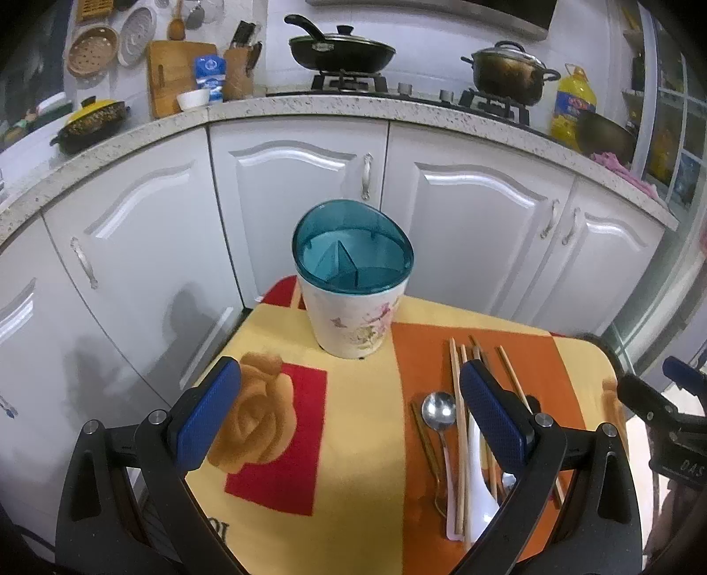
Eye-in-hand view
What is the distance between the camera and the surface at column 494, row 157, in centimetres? 45.7 centimetres.
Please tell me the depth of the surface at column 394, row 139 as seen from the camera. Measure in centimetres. 49.2 centimetres.
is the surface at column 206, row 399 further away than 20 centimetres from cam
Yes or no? No.
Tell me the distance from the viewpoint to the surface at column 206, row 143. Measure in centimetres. 55.2 centimetres.
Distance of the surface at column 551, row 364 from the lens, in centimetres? 29.9 centimetres.
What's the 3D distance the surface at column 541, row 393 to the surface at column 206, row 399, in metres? 0.362 metres.
